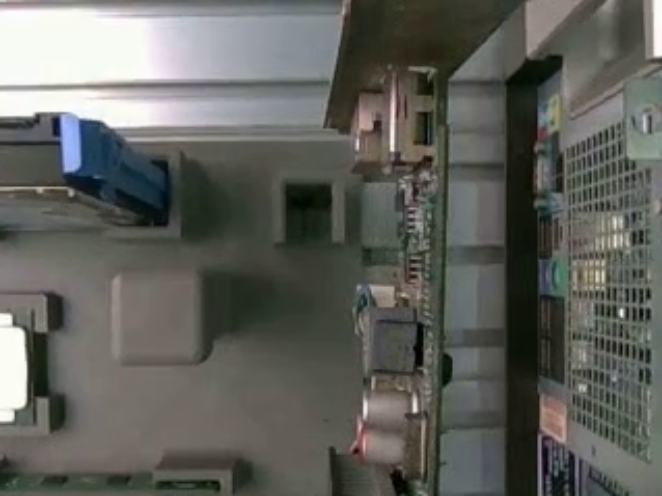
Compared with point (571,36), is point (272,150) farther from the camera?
yes
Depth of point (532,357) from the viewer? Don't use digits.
thirty-seven centimetres
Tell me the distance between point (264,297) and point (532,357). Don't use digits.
thirteen centimetres
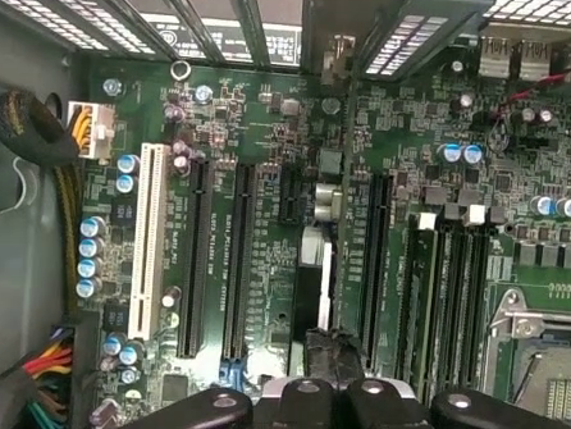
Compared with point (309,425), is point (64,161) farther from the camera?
yes
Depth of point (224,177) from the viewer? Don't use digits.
twenty-three centimetres
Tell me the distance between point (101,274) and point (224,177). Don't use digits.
seven centimetres
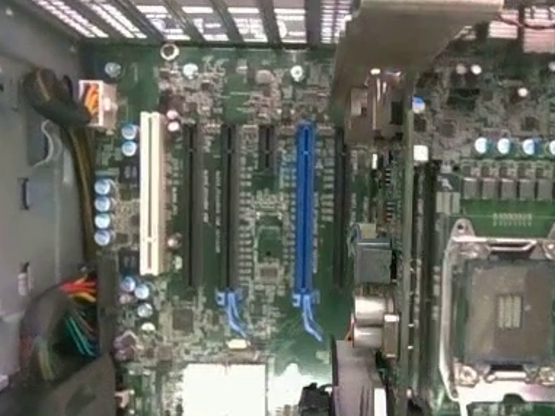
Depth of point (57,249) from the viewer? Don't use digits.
thirty centimetres
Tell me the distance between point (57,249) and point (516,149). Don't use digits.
twenty-five centimetres
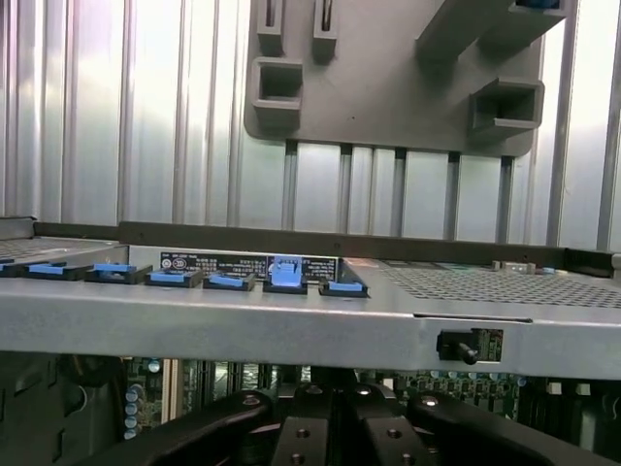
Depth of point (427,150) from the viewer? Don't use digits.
twenty-eight centimetres
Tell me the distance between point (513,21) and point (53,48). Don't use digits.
thirty-one centimetres
